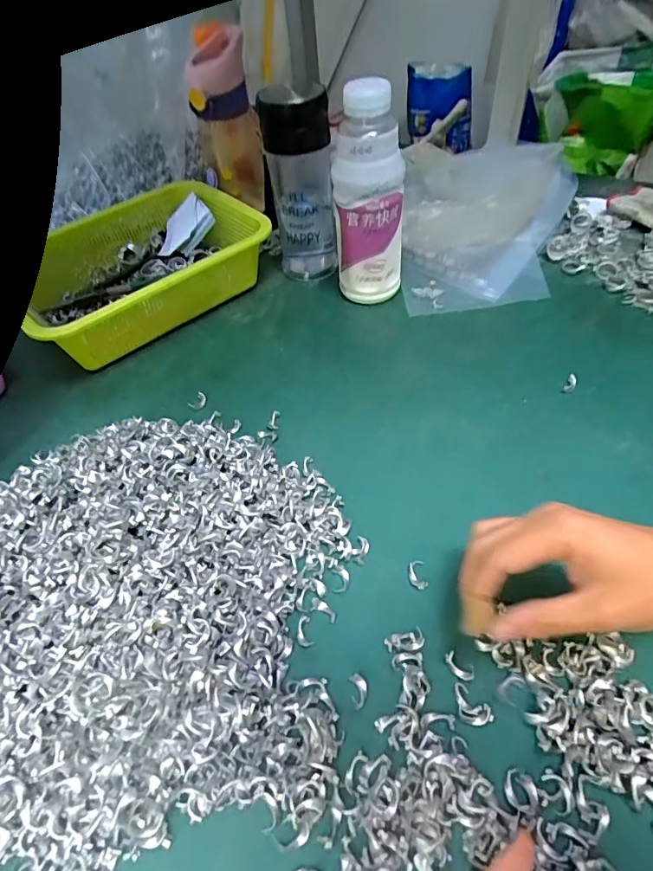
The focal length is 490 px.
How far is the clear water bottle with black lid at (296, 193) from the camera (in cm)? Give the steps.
Edges: (290, 86), (303, 281)
Actual size ~ 20.7 cm
Apparent size = sqrt((303 - 290)**2 + (281 - 86)**2) = 195 px
Distance from the camera = focal length * actual size / apparent size = 490 * 20.7 / 195 = 52.0 cm
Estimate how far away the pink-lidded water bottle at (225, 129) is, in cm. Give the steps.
Edges: (212, 23), (244, 203)
Actual size ~ 22.7 cm
Apparent size = sqrt((244 - 212)**2 + (203 - 23)**2) = 183 px
Distance from the camera = focal length * actual size / apparent size = 490 * 22.7 / 183 = 60.8 cm
